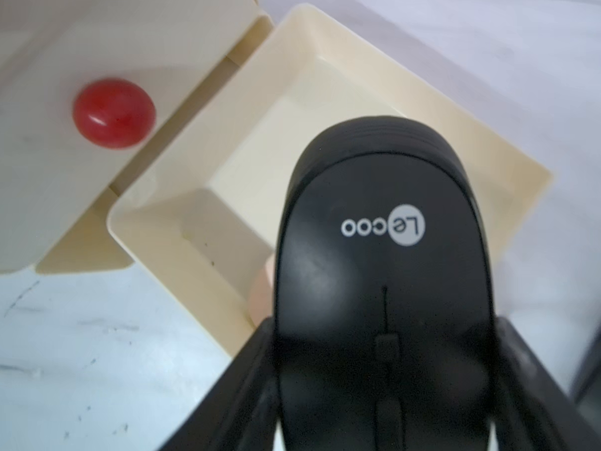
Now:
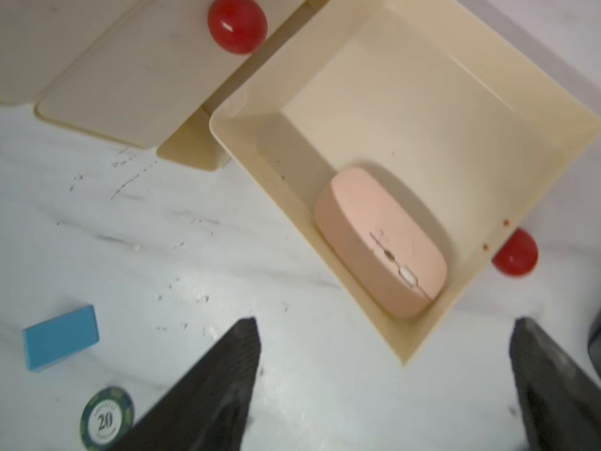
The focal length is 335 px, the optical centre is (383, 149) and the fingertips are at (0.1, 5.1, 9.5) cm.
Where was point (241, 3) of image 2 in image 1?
[116, 91]
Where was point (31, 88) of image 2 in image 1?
out of view
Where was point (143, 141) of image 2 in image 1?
[11, 264]
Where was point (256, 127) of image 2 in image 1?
[177, 208]
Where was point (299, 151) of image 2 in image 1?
[229, 230]
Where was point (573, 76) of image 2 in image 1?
[518, 112]
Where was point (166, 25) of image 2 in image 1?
[13, 128]
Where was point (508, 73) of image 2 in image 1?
[449, 122]
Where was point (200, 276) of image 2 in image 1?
[116, 399]
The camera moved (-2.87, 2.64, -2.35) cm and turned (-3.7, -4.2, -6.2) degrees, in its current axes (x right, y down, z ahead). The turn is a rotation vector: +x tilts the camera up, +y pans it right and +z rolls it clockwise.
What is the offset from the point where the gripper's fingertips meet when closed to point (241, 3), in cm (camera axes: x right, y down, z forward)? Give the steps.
In image 1: (116, 91)
Lens distortion: small
Without the rotation = (116, 91) rotated by (3.7, 4.2, 6.2) degrees = (159, 46)
Parallax in x = 159 - 241 = -82 px
Pixels from centre = 159 - 383 = -224 px
Depth = (focal length * move right - pixels from centre * move ahead) / parallax = (335 * (-2.87) - (-224) * (-2.35)) / (-82) = (-961.45 - 526.4) / (-82) = -1487.85 / (-82) = 18.1 cm
Right of the camera: about -7.7 cm
Down from the camera: about -7.4 cm
From the fingertips = (right, down, depth) - fingertips = (-7.7, -7.4, 18.1) - (0.1, 5.1, 9.5) = (-7.8, -12.5, 8.6) cm
Would the fingertips close on that exact spot? no
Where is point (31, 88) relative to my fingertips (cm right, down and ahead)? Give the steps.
In image 1: out of view, so can't triangulate
Depth: about 14.2 cm
Right of the camera: about -15.0 cm
Down from the camera: about -2.4 cm
From the fingertips = (right, down, depth) - fingertips = (-15.0, -2.4, 14.2) - (0.1, 5.1, 9.5) = (-15.1, -7.5, 4.7) cm
Would the fingertips close on that exact spot? no
